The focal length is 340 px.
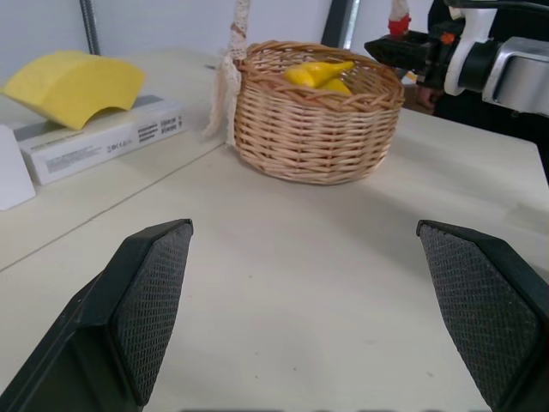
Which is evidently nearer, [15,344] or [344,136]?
[15,344]

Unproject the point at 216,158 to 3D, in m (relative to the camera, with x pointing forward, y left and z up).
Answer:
(0.401, 0.067, 0.057)

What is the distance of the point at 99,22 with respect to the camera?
862mm

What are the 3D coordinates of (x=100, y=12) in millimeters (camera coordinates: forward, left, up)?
(855, 439, 494)

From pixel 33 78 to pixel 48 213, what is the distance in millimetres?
147

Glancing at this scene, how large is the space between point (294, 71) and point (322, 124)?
0.108 meters

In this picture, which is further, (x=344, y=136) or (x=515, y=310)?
(x=344, y=136)

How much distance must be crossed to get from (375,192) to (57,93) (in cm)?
34.0

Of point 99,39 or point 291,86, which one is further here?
point 99,39

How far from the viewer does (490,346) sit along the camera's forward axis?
0.070 metres

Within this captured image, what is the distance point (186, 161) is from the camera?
0.387 metres

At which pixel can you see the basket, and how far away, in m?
[314,119], 0.327 m

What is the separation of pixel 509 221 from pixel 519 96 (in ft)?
0.441

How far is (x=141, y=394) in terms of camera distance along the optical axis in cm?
6.8

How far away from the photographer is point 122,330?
6.1 cm

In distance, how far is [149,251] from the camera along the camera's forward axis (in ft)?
0.241

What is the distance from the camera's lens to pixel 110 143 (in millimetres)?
371

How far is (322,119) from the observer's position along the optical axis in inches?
12.86
